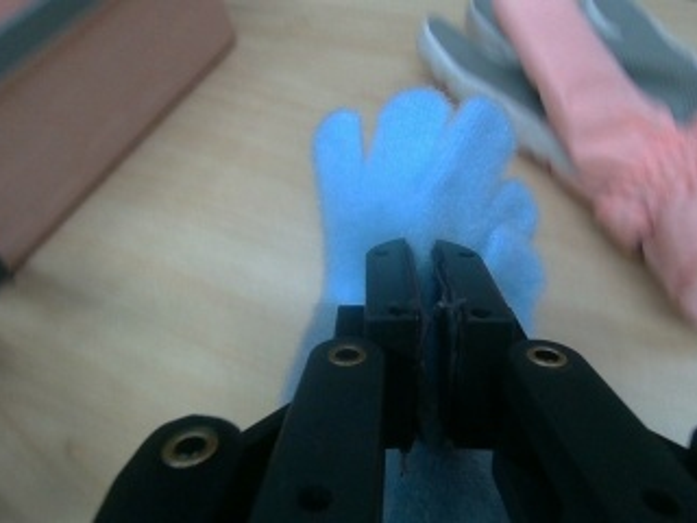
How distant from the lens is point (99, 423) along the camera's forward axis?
19.3cm

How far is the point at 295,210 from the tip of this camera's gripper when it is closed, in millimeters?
136

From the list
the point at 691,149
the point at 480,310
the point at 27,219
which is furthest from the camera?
the point at 27,219

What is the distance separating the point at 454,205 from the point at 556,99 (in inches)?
4.47

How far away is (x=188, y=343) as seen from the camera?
20.7cm

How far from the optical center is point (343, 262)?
0.341ft

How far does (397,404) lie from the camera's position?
0.07 meters

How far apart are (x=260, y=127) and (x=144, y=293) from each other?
0.376ft

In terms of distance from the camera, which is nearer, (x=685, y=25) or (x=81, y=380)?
(x=81, y=380)

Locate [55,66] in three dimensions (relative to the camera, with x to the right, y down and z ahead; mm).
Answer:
(-136, -91, 226)

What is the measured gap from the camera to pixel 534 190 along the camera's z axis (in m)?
0.22

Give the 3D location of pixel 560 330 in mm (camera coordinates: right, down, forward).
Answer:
(83, 27, 179)

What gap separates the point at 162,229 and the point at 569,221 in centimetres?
19.7

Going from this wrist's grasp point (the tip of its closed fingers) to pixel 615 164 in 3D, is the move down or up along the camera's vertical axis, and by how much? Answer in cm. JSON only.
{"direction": "up", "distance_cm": 4.4}

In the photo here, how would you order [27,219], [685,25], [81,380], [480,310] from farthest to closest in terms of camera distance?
[685,25], [27,219], [81,380], [480,310]

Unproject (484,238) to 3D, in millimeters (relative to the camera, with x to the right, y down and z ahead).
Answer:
(32, -5, 109)

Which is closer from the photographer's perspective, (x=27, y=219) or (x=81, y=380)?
(x=81, y=380)

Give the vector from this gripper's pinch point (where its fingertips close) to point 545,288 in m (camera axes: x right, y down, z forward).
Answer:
(0.066, 0.005, 0.078)

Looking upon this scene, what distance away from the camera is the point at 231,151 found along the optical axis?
0.27 m

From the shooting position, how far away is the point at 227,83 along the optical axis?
307 millimetres

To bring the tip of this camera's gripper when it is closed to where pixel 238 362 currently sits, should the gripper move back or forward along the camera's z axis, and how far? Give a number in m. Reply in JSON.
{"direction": "forward", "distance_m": 0.085}

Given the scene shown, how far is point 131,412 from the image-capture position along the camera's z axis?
0.635 feet

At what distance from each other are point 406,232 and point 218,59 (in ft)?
0.90

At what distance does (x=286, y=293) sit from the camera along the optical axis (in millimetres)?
212

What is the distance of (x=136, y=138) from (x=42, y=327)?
0.394 ft

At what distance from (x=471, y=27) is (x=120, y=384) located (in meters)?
0.25
